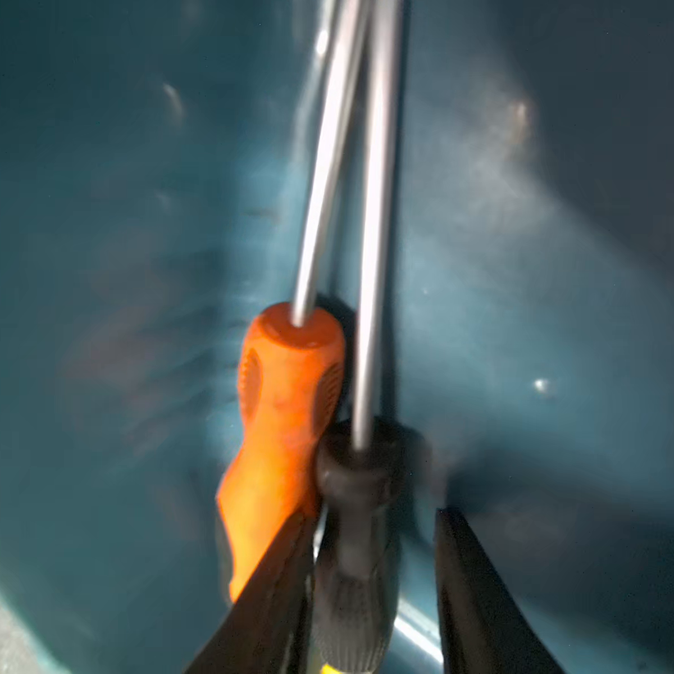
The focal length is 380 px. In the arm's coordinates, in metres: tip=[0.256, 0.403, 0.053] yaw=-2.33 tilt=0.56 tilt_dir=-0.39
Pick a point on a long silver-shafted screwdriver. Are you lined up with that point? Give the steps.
Long silver-shafted screwdriver: pixel (358, 464)
Going straight down, the gripper lands at: (373, 542)
Offset right in the picture ≈ 0.000 m
Offset up in the picture ≈ 0.022 m
Picture right, in the arm's axes = (cos(yaw), sin(yaw)) = (cos(-2.33), sin(-2.33)) = (-0.688, -0.725)
Picture up, in the arm's axes = (-sin(yaw), cos(yaw)) = (0.725, -0.688)
Move = offset right * picture right + offset up * picture up = 0.000 * (-0.688, -0.725) + 0.022 * (0.725, -0.688) = (0.016, -0.015) m
New position = tip + move = (0.256, 0.403) + (0.016, -0.015) = (0.272, 0.388) m
Length of the move = sqrt(0.016^2 + (-0.015)^2) = 0.022 m
Lined up (within 0.02 m)? 0.022 >= 0.02, so no
